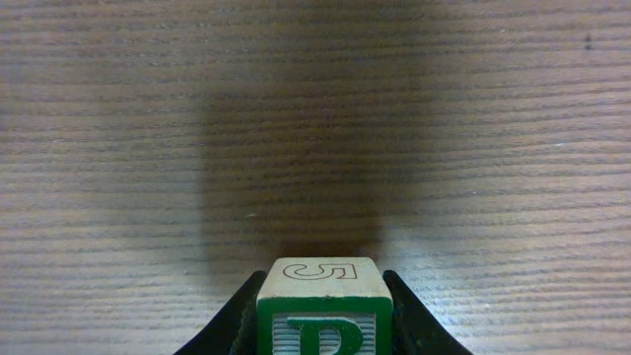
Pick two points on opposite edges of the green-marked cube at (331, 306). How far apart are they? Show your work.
Actual size ≈ 2.9 cm
Edge pixels: (257, 306), (391, 306)
Apparent size = 391 - 257 = 134 px
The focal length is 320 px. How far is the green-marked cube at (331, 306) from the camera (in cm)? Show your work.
Depth = focal length × actual size / apparent size = 320 × 2.9 / 134 = 6.9 cm
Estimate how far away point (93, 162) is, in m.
0.10
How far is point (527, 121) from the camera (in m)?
0.10
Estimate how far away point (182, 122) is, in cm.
9.9
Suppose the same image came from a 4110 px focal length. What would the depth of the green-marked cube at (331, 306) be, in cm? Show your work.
Depth = focal length × actual size / apparent size = 4110 × 2.9 / 134 = 88.9 cm
